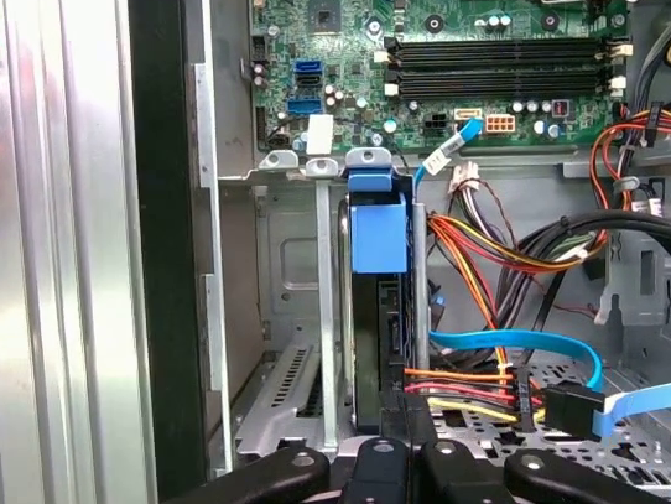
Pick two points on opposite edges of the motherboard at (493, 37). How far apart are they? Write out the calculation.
Actual size ≈ 23.6 cm
Edge pixels: (253, 37), (625, 37)
Size in the image = 625 − 253 = 372 px
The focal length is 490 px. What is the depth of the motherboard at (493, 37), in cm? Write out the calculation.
Depth = focal length × actual size ÷ size in the image = 490 × 23.6 ÷ 372 = 31.1 cm
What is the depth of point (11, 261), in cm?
35.5
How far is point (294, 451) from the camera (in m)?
0.11
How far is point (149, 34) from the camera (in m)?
0.17
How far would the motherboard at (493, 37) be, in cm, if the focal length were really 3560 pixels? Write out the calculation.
Depth = focal length × actual size ÷ size in the image = 3560 × 23.6 ÷ 372 = 225.8 cm
